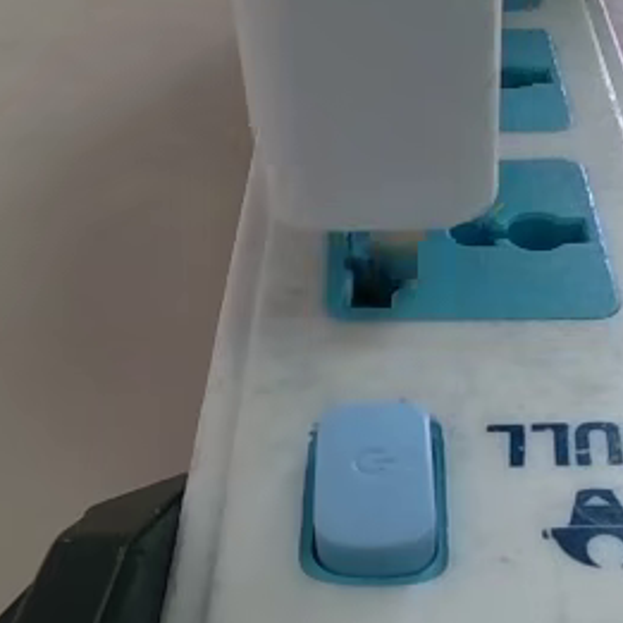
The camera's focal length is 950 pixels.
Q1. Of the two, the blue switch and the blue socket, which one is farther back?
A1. The farther one is the blue socket.

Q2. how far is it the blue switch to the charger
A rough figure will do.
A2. The distance is about 4 cm.

